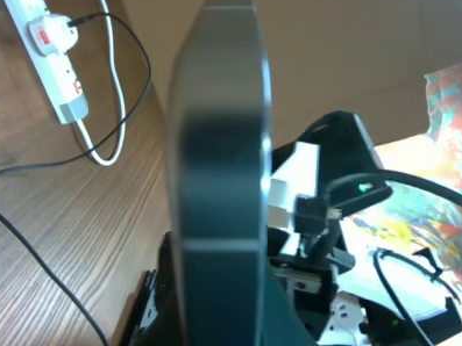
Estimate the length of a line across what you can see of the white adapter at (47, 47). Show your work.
Physical size ≈ 6.9 cm
Opposite edges: (29, 56), (75, 34)
Size in the image = √((75 − 29)² + (56 − 34)²) = 51 px
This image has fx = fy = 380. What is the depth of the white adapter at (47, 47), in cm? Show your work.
Distance = focal length × physical size / size in the image = 380 × 6.9 / 51 = 51.4 cm
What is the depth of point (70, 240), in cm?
50.9
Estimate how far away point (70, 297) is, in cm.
48.0
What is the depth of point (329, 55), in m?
0.905
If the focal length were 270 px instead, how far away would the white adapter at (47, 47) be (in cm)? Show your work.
Distance = focal length × physical size / size in the image = 270 × 6.9 / 51 = 36.5 cm
